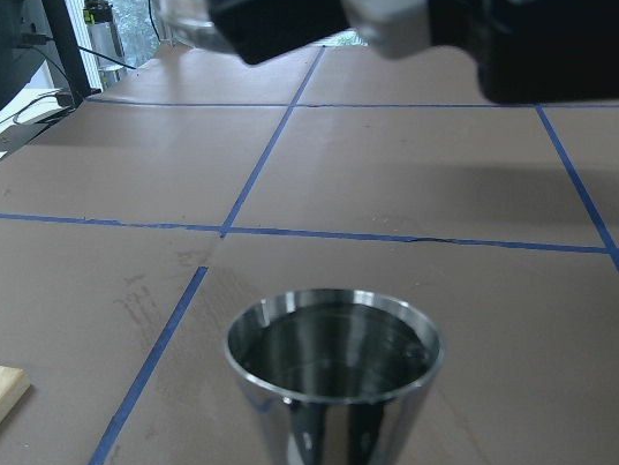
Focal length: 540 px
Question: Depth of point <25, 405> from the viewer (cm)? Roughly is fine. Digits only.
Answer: 40

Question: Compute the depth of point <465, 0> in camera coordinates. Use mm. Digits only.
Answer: 100

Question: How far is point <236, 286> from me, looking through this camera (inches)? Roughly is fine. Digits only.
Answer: 20

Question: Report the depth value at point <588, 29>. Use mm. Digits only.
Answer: 94

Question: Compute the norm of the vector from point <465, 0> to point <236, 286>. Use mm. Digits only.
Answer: 434

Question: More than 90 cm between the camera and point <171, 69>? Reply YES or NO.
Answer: YES

